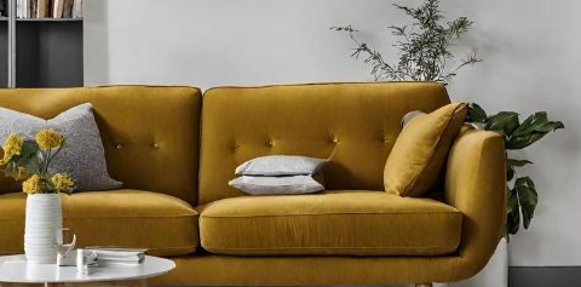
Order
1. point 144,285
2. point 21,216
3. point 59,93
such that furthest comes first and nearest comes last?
1. point 59,93
2. point 21,216
3. point 144,285

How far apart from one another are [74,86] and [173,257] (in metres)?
1.64

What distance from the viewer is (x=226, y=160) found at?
4857mm

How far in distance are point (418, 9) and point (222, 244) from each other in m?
1.73

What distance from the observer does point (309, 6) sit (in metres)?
5.36

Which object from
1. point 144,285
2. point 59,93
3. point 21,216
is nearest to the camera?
point 144,285

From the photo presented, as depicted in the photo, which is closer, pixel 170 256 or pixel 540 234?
pixel 170 256

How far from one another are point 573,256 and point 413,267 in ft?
4.57

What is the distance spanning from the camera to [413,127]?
4.56 m

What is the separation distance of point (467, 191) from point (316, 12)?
1.44 metres

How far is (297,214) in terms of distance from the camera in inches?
165

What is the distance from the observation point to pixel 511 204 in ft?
16.5

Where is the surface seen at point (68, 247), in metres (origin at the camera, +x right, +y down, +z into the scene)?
(-0.64, 0.30, 3.30)

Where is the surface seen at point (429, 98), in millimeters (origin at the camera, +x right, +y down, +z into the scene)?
(574, -187, 4900)

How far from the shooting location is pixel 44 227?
3309 mm

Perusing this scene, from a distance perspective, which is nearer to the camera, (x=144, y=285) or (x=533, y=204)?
(x=144, y=285)

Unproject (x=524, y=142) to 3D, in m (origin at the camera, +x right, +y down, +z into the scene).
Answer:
(0.98, -0.01, 4.97)

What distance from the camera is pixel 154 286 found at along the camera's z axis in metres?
4.84

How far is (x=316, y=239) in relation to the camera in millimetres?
4192

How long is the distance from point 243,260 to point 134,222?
42 cm

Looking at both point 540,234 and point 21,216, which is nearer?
point 21,216

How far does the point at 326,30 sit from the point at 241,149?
2.70ft

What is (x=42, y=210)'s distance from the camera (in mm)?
3308
